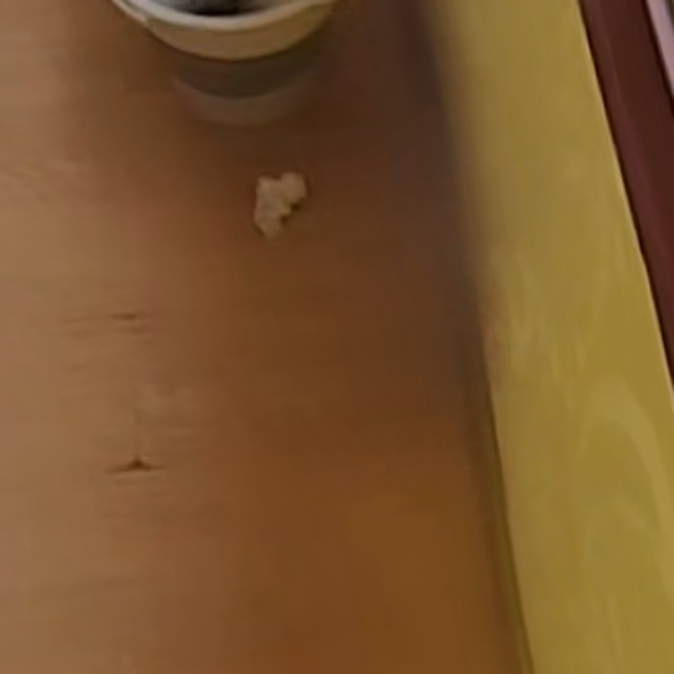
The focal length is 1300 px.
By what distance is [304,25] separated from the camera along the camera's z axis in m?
1.310

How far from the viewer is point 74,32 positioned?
162.7cm

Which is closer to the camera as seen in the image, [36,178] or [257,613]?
[257,613]

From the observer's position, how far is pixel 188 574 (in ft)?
4.411

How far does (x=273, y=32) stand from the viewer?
1.302 m

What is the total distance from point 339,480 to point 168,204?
14.85 inches

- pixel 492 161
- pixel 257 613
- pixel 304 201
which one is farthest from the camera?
pixel 304 201

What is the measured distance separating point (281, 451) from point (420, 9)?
60.2 cm

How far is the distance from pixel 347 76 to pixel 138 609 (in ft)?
2.089

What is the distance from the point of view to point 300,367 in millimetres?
1399

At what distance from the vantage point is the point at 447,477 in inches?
52.45

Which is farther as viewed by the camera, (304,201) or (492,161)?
(304,201)

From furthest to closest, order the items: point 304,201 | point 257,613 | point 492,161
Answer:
point 304,201 → point 257,613 → point 492,161

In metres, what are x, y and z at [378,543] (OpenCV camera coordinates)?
(0.042, 0.207, 1.331)

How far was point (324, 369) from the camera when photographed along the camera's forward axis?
139.4cm

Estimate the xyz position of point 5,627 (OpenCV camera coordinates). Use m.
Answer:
(-0.331, 0.289, 1.326)

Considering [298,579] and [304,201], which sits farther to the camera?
[304,201]

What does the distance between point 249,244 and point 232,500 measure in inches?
11.38

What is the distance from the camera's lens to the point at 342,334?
1.407 m

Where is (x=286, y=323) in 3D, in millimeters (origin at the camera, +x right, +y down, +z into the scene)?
(-54, -16, 1415)

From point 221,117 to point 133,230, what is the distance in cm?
18.3

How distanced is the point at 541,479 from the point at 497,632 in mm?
291

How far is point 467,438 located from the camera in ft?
4.381
